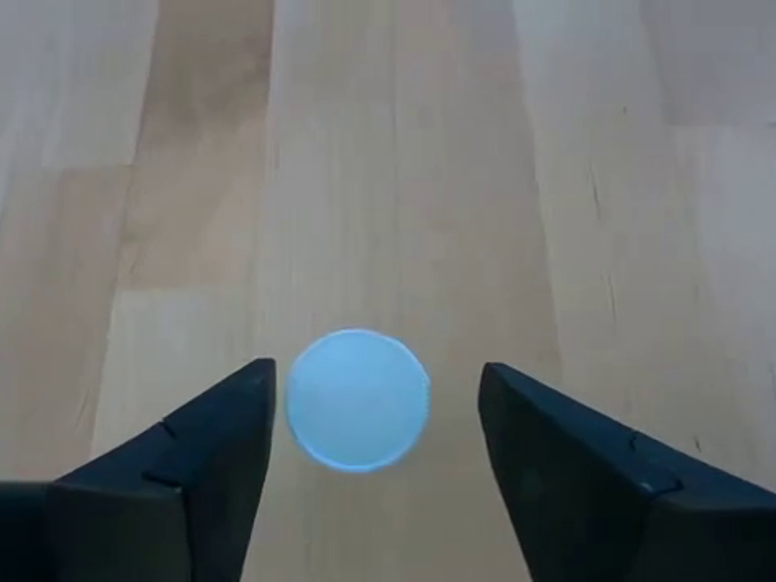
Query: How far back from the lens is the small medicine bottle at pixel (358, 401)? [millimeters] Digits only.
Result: 93
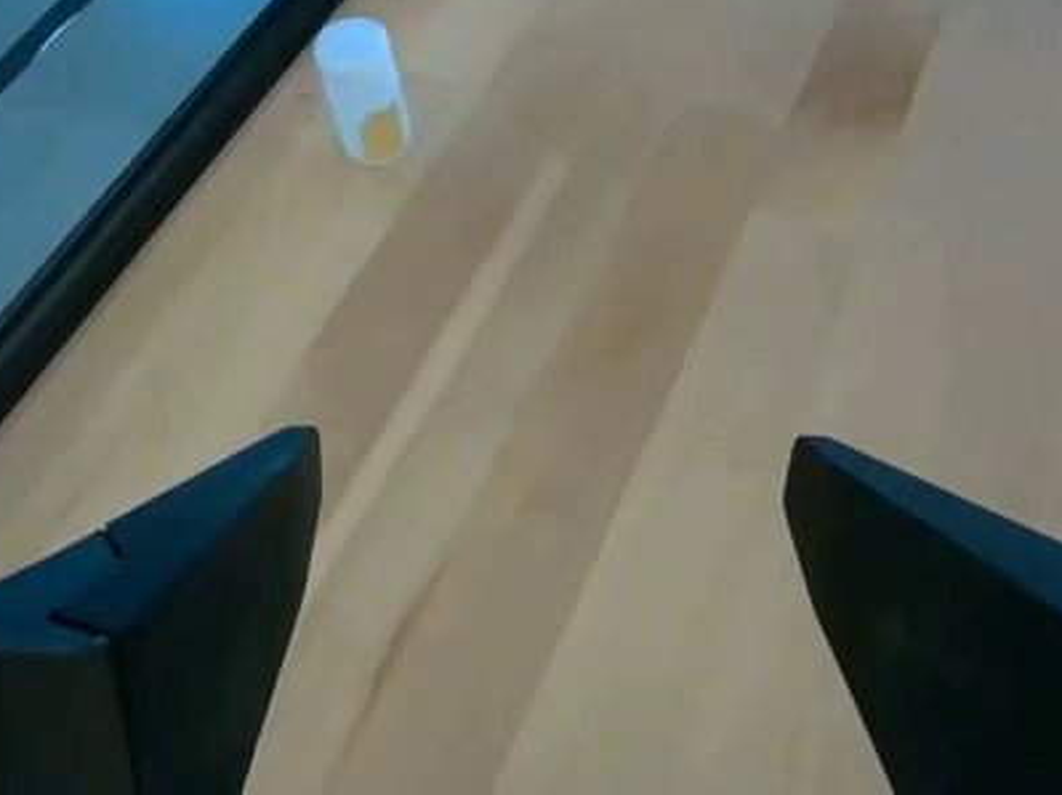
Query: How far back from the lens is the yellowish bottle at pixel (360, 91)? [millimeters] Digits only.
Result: 370
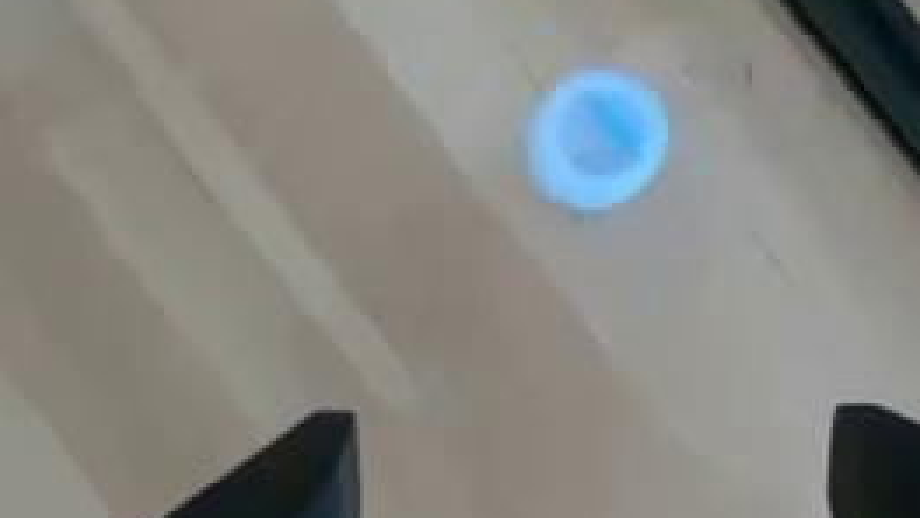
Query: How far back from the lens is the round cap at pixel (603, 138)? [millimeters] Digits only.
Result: 262
